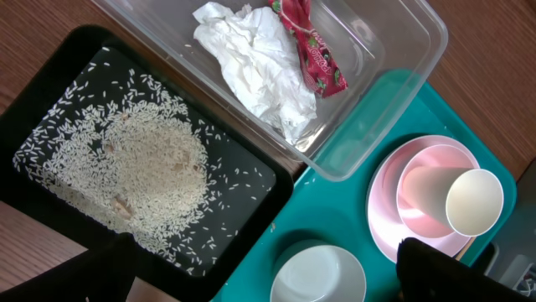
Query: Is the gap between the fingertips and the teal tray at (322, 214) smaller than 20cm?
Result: no
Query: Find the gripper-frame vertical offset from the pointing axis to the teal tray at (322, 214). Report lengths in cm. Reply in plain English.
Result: The gripper should go 16.2cm down.
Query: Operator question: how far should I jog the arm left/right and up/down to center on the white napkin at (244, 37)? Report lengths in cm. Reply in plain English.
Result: 2.5cm left and 5.4cm up should do it.
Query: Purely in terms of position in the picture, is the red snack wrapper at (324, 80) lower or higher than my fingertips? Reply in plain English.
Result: The red snack wrapper at (324, 80) is higher in the picture.
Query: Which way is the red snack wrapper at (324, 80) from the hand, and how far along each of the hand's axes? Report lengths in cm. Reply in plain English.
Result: 5.9cm right, 1.3cm up and 22.2cm forward, gripper frame.
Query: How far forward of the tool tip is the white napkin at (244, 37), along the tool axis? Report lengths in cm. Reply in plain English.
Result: 23.8cm in the pointing direction.
